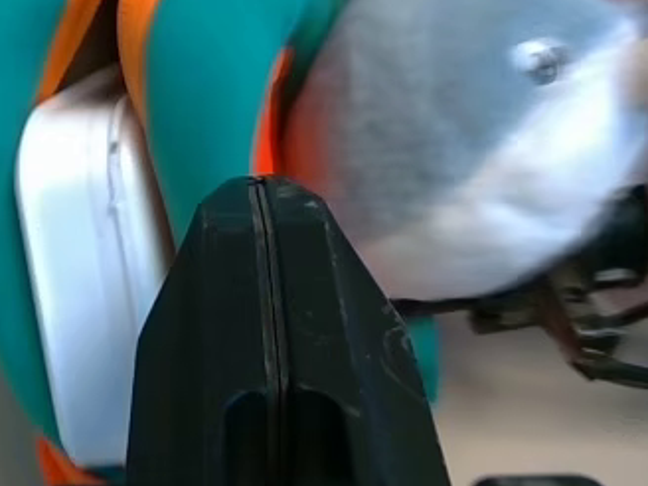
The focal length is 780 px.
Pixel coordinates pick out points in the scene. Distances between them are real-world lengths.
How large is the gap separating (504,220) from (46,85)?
9.5cm

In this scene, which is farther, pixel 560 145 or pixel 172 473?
pixel 560 145

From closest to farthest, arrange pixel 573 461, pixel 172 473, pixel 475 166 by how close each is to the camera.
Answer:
pixel 172 473
pixel 475 166
pixel 573 461

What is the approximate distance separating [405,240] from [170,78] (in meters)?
0.05

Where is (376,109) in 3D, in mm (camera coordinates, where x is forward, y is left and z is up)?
(144, -9, 25)

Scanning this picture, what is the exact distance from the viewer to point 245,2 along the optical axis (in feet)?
0.47

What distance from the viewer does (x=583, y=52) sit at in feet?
0.46

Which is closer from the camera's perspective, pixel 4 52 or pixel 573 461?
pixel 4 52

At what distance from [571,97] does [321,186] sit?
0.156ft

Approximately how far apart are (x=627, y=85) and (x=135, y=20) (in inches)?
3.49

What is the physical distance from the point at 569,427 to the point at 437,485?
1.104ft

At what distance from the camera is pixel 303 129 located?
15.8 centimetres

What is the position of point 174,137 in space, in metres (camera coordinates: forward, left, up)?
(0.145, 0.028, 0.020)

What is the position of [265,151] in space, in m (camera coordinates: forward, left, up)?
(0.153, 0.011, 0.018)

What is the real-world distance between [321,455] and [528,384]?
1.111ft

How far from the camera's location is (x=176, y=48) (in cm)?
14.0

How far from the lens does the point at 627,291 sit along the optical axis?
0.25m

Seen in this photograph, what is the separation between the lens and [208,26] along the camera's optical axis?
0.459 ft

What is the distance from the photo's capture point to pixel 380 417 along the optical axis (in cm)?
7.8

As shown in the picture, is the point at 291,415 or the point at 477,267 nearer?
the point at 291,415

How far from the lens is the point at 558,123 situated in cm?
14.0

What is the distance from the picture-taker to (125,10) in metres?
0.14

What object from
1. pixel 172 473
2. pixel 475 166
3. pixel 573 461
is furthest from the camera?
pixel 573 461
